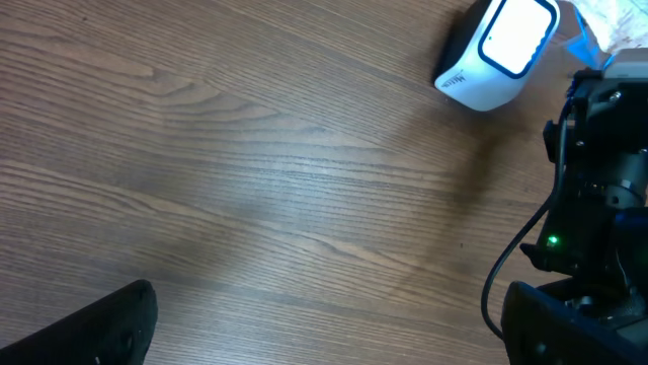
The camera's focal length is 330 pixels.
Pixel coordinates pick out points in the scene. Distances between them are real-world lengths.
Tell me how far it is between point 509,20 and point 617,277.
I get 0.278 m.

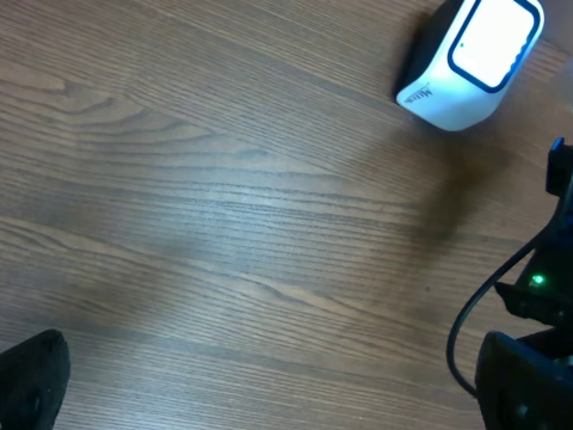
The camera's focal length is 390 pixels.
Tell me how far it is between point 98,382 and point 567,148.
I get 0.424 m.

